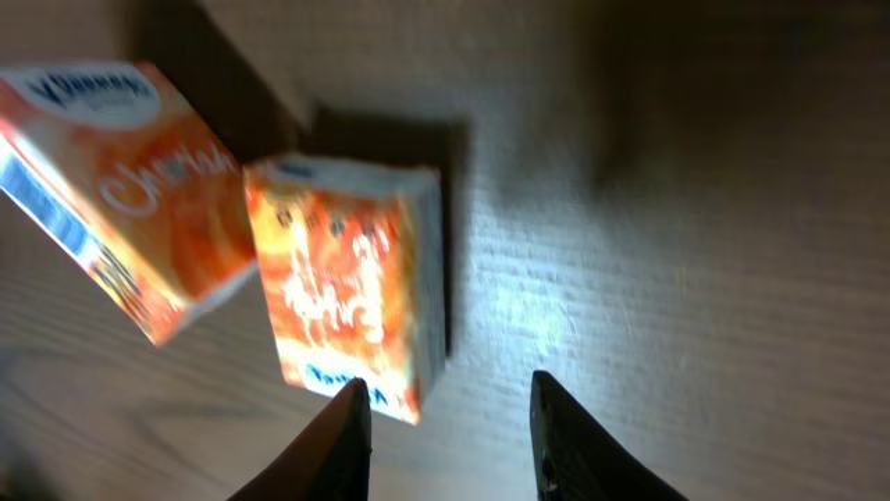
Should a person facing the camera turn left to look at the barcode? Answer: No
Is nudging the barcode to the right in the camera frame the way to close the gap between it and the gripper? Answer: Yes
